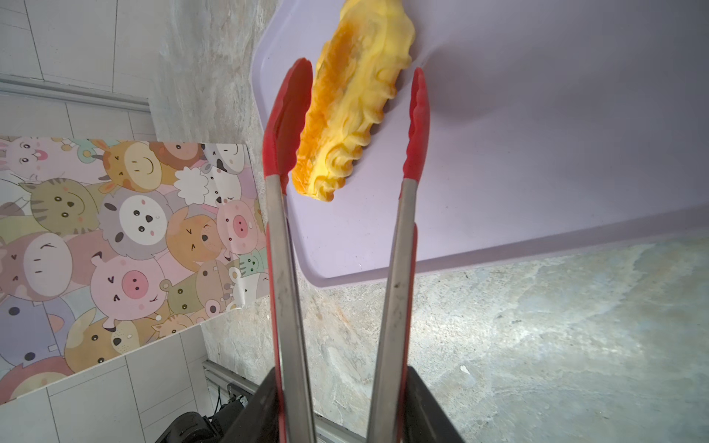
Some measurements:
the surface at (x=372, y=59) distance from viewpoint:
16.3 centimetres
the surface at (x=152, y=157) distance from viewpoint:
28.3 centimetres
the surface at (x=401, y=71) distance from viewpoint:
18.2 centimetres
the surface at (x=67, y=251) distance from viewpoint:
22.2 centimetres
the surface at (x=388, y=223) distance from viewpoint:
21.3 centimetres
the surface at (x=429, y=261) distance from viewpoint:
19.1 centimetres
d(the surface at (x=429, y=261), the surface at (x=388, y=223)):
4.5 centimetres
the surface at (x=324, y=140) camera distance:
19.3 centimetres
